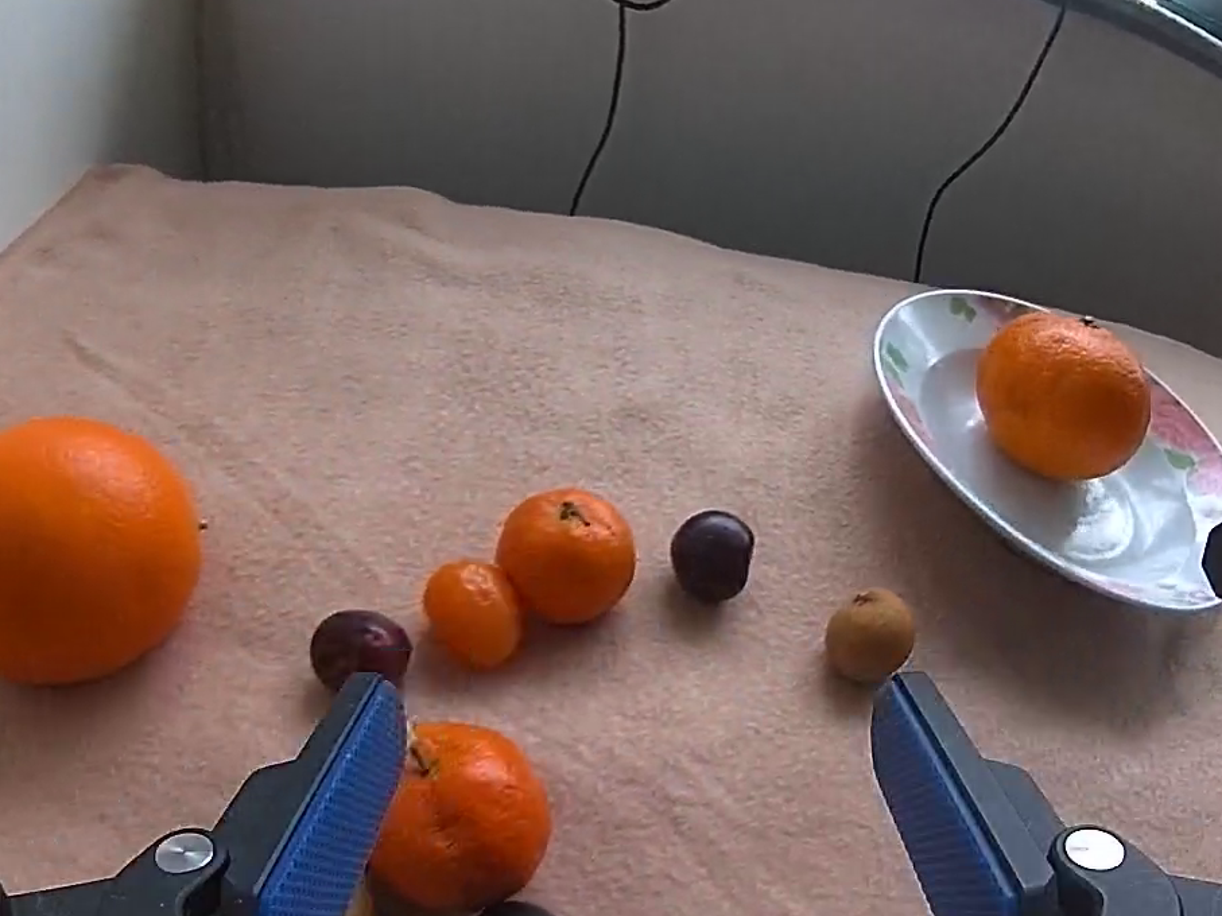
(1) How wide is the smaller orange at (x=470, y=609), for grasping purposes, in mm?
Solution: I'd put it at 23 millimeters.
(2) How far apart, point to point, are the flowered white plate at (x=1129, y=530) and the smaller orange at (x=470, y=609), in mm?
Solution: ~258 millimeters
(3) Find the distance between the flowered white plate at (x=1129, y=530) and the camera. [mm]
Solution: Maybe 294 millimeters.
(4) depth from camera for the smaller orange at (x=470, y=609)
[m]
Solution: Approximately 0.202 meters.
